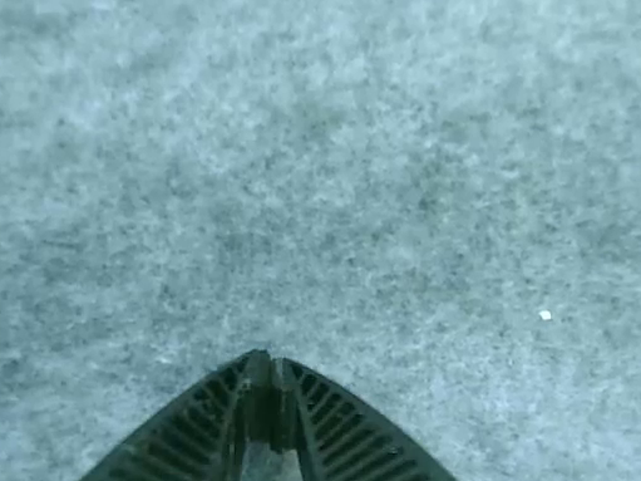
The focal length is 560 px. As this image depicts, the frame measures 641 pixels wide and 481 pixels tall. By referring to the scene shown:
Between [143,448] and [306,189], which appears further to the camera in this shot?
[306,189]

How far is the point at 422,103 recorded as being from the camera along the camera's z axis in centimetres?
13.4

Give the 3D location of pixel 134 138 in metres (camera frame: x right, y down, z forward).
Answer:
(-0.040, -0.022, 0.122)

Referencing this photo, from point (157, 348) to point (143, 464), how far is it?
3.8cm

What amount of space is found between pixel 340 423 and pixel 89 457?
0.061 metres

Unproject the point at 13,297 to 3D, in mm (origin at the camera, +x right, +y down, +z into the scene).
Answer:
(-69, 13, 128)

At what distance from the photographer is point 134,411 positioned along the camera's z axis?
12.8cm

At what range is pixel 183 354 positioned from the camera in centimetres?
12.9

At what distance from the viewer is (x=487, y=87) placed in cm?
13.0

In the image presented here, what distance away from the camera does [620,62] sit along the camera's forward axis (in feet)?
0.437

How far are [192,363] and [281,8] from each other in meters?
0.081

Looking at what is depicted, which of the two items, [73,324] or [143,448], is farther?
[73,324]

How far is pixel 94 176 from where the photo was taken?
0.426 ft

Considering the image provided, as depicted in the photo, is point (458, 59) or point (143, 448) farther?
point (458, 59)

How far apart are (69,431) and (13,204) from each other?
0.053 m

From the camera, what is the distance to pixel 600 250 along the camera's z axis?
12.8 cm

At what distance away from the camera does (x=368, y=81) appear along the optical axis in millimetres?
126

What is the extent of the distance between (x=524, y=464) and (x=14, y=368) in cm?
11.9

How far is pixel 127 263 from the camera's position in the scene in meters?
0.129

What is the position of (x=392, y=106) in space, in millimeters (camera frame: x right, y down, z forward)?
(17, -31, 133)

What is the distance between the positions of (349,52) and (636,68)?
68 mm
